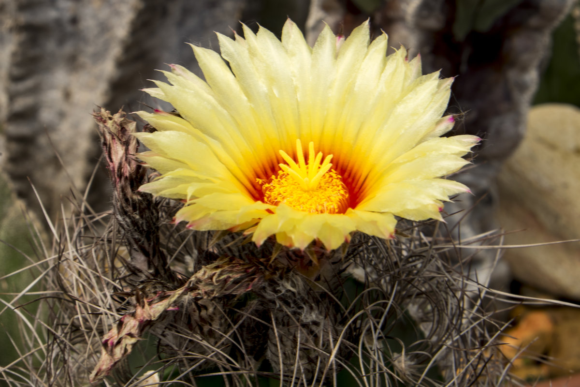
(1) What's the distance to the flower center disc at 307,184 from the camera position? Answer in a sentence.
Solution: It's roughly 0.188 m from the lens.
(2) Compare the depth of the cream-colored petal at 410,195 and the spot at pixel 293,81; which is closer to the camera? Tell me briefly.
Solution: The cream-colored petal at 410,195.
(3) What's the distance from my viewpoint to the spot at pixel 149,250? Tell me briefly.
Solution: Maybe 0.189 m.
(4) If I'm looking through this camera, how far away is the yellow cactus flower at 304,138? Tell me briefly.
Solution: About 0.196 m.
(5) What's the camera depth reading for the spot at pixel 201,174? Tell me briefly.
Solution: Roughly 0.168 m from the viewpoint.
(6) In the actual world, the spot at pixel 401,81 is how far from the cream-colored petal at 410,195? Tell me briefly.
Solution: Roughly 0.031 m in a straight line.
